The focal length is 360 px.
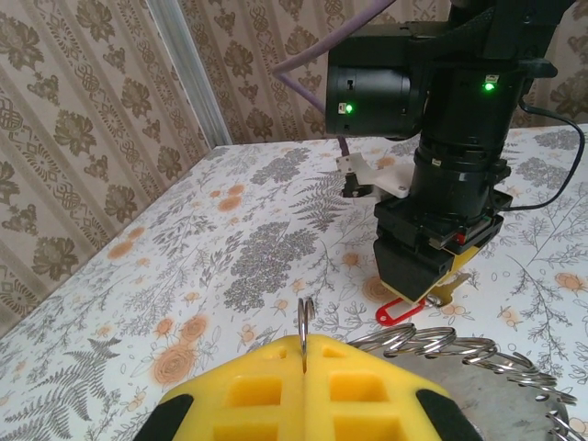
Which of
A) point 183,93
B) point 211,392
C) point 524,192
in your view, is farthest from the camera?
point 183,93

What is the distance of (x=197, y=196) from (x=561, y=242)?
0.526m

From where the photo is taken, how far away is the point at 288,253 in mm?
444

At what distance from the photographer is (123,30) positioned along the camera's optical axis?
631mm

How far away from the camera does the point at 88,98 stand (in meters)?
0.580

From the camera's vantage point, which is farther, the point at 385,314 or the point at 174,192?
the point at 174,192

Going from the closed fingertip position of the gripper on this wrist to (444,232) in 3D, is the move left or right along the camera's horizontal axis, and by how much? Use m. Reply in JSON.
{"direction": "right", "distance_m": 0.102}

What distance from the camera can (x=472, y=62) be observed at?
207 mm

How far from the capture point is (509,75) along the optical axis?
0.666 feet

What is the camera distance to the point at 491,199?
0.869ft

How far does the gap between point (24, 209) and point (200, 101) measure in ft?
1.365

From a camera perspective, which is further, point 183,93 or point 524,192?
point 183,93

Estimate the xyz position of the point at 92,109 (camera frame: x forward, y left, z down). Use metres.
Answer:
(0.587, 0.339, -0.184)

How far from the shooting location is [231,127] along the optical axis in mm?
829

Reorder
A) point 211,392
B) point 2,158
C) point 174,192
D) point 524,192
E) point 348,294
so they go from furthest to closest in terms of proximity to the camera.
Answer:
1. point 174,192
2. point 2,158
3. point 524,192
4. point 348,294
5. point 211,392

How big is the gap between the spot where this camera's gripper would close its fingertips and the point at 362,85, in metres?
0.179

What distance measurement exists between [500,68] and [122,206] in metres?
0.620

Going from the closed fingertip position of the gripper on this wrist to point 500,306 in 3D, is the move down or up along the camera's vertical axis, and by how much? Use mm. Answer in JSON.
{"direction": "down", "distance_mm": 40}

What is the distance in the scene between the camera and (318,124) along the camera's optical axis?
0.734 m

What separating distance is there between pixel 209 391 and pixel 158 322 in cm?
37.7

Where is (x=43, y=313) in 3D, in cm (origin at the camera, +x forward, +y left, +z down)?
(47.1, 33.7, 12.3)

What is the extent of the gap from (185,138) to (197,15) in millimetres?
241

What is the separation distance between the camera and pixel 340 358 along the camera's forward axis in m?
0.076

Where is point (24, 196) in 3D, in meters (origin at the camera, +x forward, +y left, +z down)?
(0.502, 0.387, -0.035)

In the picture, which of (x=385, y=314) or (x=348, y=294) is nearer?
(x=385, y=314)

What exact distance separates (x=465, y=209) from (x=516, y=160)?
28.9 centimetres

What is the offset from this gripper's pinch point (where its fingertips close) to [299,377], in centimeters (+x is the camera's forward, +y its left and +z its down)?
(-2.5, 0.1, -0.4)
